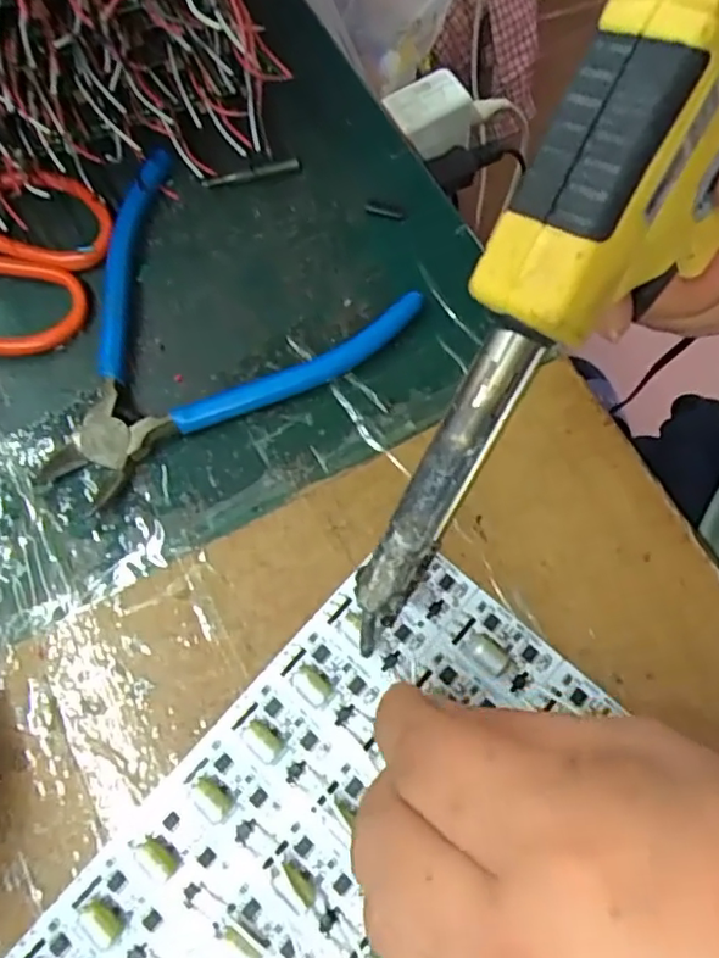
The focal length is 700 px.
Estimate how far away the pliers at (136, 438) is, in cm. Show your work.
Opposite edges: (40, 481), (423, 297)
Physical size across the line of sight ≈ 16.6 cm
Size in pixels = √((423 − 40)² + (481 − 297)²) = 425 px
Depth = focal length × physical size / size in pixels = 700 × 16.6 / 425 = 27.3 cm
